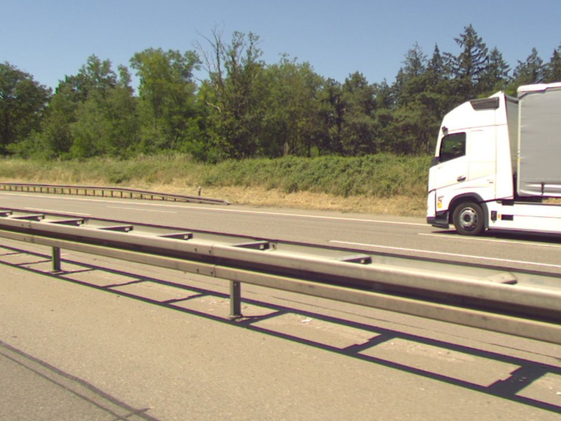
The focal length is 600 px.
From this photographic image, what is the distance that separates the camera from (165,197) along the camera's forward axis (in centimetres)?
3928

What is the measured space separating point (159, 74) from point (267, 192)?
142 ft

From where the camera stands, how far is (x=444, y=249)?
1259 cm

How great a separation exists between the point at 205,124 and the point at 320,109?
15294mm

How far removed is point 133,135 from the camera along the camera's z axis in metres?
75.0

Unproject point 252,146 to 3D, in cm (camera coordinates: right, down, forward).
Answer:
(-329, -748, 7226)

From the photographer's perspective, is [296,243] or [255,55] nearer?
[296,243]

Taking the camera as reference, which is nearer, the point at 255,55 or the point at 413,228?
the point at 413,228

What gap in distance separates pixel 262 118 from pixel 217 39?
10.5m

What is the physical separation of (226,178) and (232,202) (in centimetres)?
462

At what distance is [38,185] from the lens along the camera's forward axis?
195 feet

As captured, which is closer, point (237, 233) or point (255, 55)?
point (237, 233)

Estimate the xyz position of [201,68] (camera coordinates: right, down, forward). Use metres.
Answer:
(-9.63, -16.74, 72.92)

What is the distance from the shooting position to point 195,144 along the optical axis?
65.7 m

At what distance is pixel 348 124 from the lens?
78.2 metres

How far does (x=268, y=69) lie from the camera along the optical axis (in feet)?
256

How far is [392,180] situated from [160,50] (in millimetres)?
53200

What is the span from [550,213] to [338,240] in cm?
552

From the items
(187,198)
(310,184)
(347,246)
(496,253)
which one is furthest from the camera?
(187,198)

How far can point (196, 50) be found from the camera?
68792 mm

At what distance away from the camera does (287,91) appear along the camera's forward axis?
7002 centimetres

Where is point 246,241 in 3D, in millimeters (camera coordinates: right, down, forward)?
(-741, 674, 13900)

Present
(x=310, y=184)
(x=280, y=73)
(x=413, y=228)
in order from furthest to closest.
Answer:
(x=280, y=73) → (x=310, y=184) → (x=413, y=228)
